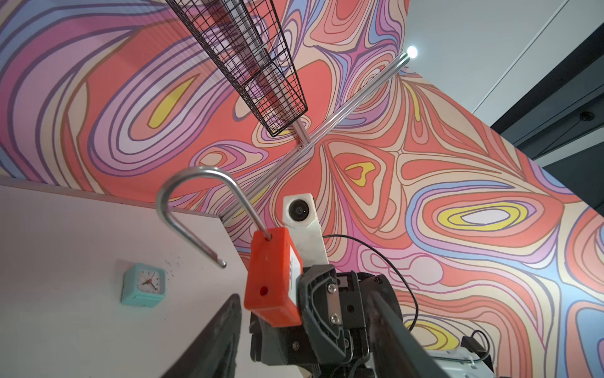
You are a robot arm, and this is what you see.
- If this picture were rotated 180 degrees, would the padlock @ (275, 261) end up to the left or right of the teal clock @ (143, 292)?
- Left.
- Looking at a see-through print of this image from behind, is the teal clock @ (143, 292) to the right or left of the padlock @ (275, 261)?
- Right.
